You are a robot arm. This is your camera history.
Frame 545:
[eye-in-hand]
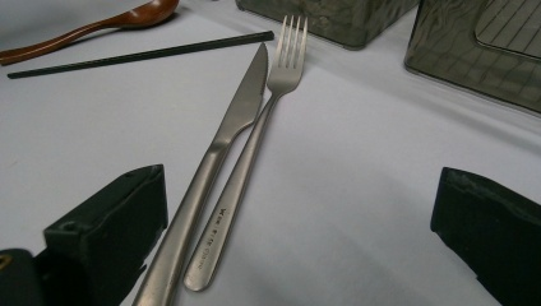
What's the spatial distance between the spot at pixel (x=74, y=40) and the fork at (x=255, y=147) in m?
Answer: 0.251 m
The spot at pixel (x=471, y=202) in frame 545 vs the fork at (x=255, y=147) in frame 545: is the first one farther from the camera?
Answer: no
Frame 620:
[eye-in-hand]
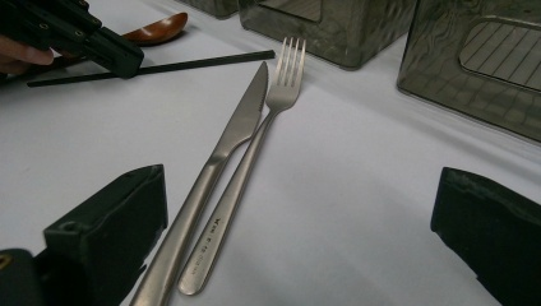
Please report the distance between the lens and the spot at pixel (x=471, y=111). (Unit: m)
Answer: 0.176 m
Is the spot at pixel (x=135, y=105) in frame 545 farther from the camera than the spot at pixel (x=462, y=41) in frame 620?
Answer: yes
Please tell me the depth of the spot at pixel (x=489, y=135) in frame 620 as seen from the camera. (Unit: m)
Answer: 0.167 m
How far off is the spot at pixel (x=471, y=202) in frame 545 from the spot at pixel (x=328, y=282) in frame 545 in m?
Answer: 0.066 m
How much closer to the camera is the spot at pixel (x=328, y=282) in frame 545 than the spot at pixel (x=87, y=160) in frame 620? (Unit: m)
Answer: 0.081 m
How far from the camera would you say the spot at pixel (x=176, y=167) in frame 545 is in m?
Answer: 0.164 m
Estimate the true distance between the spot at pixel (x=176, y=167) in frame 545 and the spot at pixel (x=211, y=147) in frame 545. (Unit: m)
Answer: 0.023 m
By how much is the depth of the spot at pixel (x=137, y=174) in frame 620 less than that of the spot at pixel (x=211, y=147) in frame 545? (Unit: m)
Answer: 0.093 m
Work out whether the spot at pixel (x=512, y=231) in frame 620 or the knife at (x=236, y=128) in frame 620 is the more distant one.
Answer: the knife at (x=236, y=128) in frame 620
